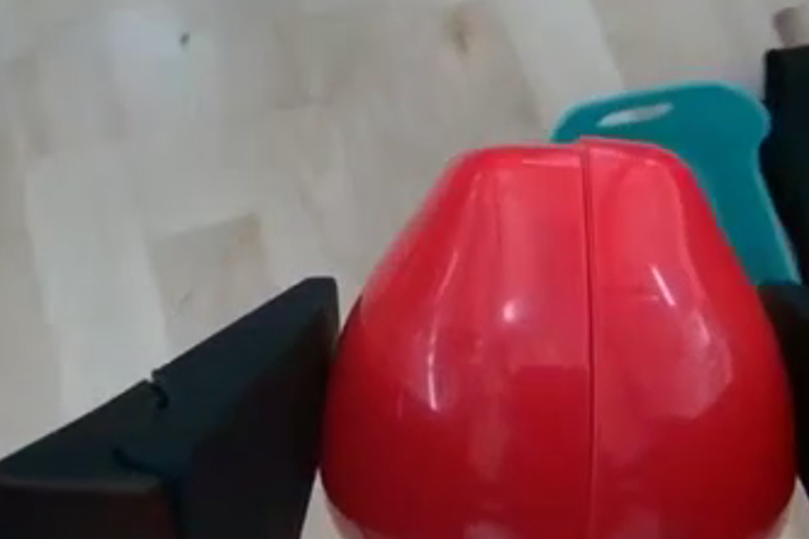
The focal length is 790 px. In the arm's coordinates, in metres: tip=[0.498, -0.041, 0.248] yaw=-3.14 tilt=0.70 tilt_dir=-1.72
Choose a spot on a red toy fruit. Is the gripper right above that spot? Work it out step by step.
Red toy fruit: at (561, 469)
Going straight down, the gripper lands at: (561, 323)
Error right in the image ≈ -0.006 m
Error up in the image ≈ -0.019 m
Image right, in the arm's axes = (cos(yaw), sin(yaw)) = (cos(-3.14), sin(-3.14)) = (-1.000, -0.002)
Image up, in the arm's axes = (-sin(yaw), cos(yaw)) = (0.002, -1.000)
Move = error right × image right + error up × image up = -0.006 × (-1.000, -0.002) + (-0.019) × (0.002, -1.000) = (0.006, 0.019) m
Goal = tip + move = (0.498, -0.041) + (0.006, 0.019) = (0.504, -0.022) m
Length of the move = √(0.006² + 0.019²) = 0.01992 m
Lined up (within 0.02 m)? 0.01992 < 0.02, so yes
